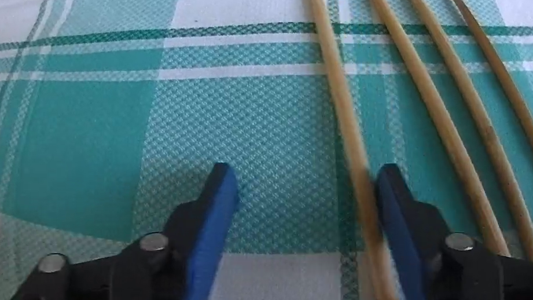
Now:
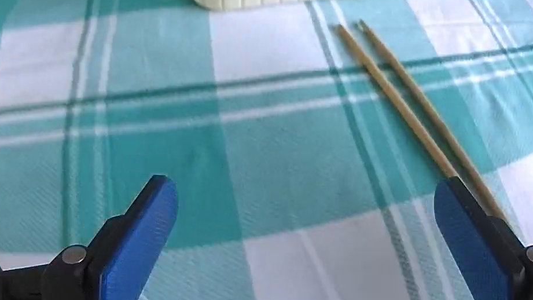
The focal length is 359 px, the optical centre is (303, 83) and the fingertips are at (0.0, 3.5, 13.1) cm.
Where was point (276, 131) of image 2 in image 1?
[221, 101]
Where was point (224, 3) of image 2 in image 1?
out of view
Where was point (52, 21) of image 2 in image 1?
out of view
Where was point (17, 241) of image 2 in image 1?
out of view
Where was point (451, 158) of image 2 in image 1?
[488, 179]
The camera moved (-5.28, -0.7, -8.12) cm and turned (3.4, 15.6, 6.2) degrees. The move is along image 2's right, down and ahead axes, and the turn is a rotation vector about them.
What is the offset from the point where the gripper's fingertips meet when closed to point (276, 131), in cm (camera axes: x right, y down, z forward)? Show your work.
Match in image 1: (221, 101)
Lens distortion: small
Corrected for the turn = (221, 101) rotated by (-3.4, -15.6, -6.2) degrees = (112, 141)
Parallax in x = 112 - 276 = -164 px
Pixels from centre = 112 - 303 = -191 px
Depth = (focal length × move right - pixels from centre × move ahead) / parallax = (359 × (-5.28) - (-191) × (-8.12)) / (-164) = (-1895.52 - 1550.92) / (-164) = -3446.44 / (-164) = 21.0 cm
Right of the camera = (x - centre x) × depth / focal length = (276 - 303) × 21.0 / 359 = -1.6 cm
Down from the camera = (y - centre y) × depth / focal length = (131 - 83) × 21.0 / 359 = 2.8 cm
From the fingertips = (right, down, depth) - fingertips = (-1.6, 2.8, 21.0) - (0.0, 3.5, 13.1) = (-1.6, -0.7, 7.9) cm
Is that point where the fingertips would close? no
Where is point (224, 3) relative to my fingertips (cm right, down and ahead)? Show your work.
Match in image 1: out of view, so can't triangulate
Estimated depth ≈ 25.3 cm
Right of the camera ≈ -5.8 cm
Down from the camera ≈ -5.9 cm
From the fingertips = (right, down, depth) - fingertips = (-5.8, -5.9, 25.3) - (0.0, 3.5, 13.1) = (-5.8, -9.4, 12.2) cm
Is that point where the fingertips would close? no
